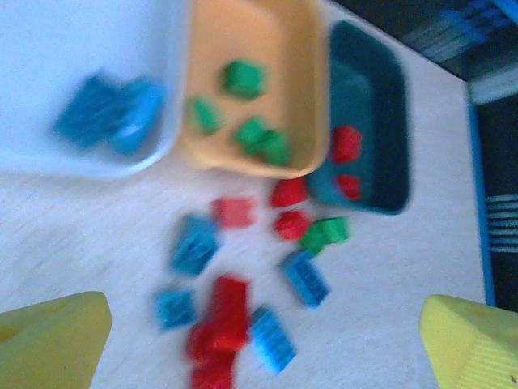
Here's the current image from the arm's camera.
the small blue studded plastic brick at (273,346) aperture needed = 3.5cm
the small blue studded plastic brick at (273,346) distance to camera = 33.2cm
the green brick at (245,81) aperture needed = 4.7cm
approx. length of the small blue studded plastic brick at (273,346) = 6.4cm
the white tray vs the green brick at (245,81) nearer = the white tray
